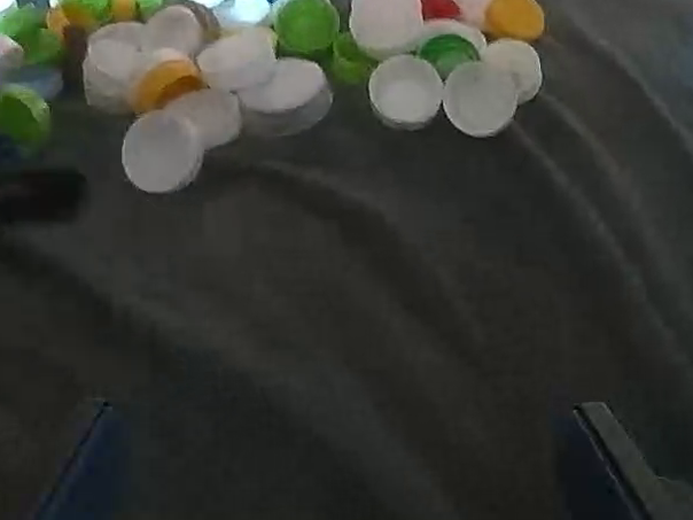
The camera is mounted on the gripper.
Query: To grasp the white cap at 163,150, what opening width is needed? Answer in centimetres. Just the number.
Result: 3.2
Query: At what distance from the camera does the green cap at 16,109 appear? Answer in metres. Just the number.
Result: 0.280
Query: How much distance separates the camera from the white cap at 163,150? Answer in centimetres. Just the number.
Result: 26.7
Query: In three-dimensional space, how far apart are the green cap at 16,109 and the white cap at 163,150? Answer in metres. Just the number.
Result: 0.075
